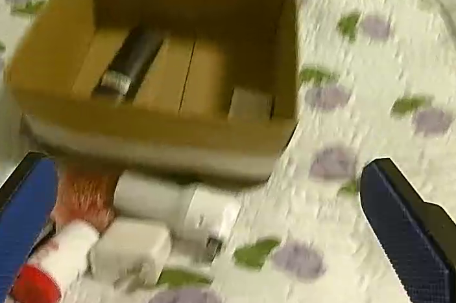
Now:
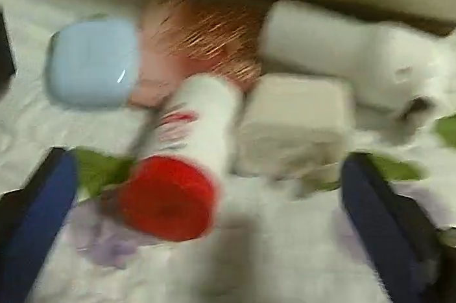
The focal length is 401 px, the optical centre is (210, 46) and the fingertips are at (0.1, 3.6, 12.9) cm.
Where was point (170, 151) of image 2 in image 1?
[41, 266]
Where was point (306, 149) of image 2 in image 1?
[132, 265]
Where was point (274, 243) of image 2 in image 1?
out of view
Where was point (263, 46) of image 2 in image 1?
[114, 201]
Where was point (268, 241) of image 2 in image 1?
out of view
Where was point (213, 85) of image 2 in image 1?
[80, 227]
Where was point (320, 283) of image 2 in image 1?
out of view
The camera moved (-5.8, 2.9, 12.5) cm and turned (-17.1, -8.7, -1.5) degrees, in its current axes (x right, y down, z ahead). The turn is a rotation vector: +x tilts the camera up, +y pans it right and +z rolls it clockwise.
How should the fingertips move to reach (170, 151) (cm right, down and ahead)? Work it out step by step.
In image 1: (41, 266)
Lens distortion: too large to triangulate
Estimated depth ≈ 14.9 cm
Right of the camera = (x - centre x) × depth / focal length = (170 - 210) × 14.9 / 401 = -1.5 cm
Down from the camera = (y - centre y) × depth / focal length = (151 - 46) × 14.9 / 401 = 3.9 cm
From the fingertips = (right, down, depth) - fingertips = (-1.5, 3.9, 14.9) - (0.1, 3.6, 12.9) = (-1.6, 0.3, 2.0) cm
Would closing now pinch that exact spot? no
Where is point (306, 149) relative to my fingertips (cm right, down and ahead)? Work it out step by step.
In image 1: (132, 265)
Lens distortion: too large to triangulate
Estimated depth ≈ 16.0 cm
Right of the camera ≈ 4.0 cm
Down from the camera ≈ 4.3 cm
From the fingertips = (right, down, depth) - fingertips = (4.0, 4.3, 16.0) - (0.1, 3.6, 12.9) = (3.9, 0.7, 3.1) cm
Would closing now pinch that exact spot? no
